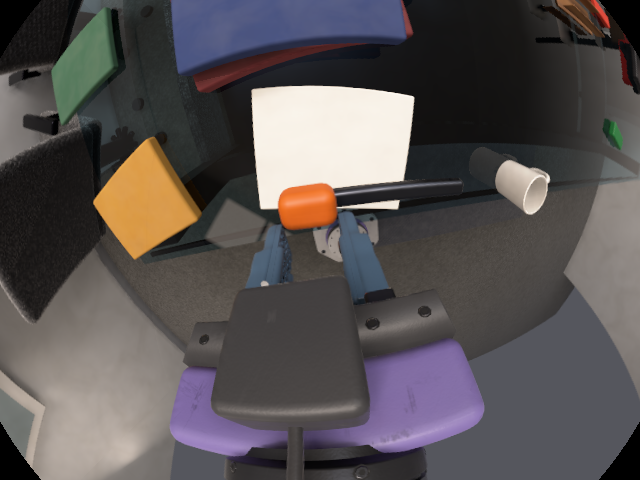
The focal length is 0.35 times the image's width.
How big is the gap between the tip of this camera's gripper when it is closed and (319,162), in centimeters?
17.2

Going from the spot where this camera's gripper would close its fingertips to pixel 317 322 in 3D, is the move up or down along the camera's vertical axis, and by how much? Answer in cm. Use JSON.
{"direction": "down", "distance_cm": 2.1}

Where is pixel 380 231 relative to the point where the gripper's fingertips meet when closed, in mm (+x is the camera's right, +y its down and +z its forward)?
(356, -46, 1096)

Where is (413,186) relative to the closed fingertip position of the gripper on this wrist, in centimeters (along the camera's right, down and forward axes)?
(7.1, -3.4, -1.4)

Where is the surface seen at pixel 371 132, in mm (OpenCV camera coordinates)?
(70, -147, 273)

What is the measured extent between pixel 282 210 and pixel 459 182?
13.3cm

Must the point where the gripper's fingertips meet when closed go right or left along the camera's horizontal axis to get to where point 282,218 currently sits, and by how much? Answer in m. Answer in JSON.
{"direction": "left", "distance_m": 0.019}

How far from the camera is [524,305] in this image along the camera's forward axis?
81.52 inches

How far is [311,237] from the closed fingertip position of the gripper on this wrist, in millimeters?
1108

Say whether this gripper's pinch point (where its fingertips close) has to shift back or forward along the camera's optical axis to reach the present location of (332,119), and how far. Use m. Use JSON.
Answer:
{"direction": "forward", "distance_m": 0.103}

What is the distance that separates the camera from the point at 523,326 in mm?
2537

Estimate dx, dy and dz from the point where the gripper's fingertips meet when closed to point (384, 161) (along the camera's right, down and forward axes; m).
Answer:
(0.098, -0.109, 0.139)

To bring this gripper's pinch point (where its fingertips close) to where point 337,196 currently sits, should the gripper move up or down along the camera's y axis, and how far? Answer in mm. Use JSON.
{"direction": "up", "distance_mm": 26}

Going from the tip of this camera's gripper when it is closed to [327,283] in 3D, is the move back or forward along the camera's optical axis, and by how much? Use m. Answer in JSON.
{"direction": "back", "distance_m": 0.104}

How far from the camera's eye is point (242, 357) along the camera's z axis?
0.131ft

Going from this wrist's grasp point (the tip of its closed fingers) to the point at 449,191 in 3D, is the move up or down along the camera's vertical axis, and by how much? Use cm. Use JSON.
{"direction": "up", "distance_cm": 3.3}

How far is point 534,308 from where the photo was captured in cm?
221.6

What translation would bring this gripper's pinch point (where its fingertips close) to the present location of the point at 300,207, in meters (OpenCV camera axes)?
(-0.007, -0.016, -0.024)
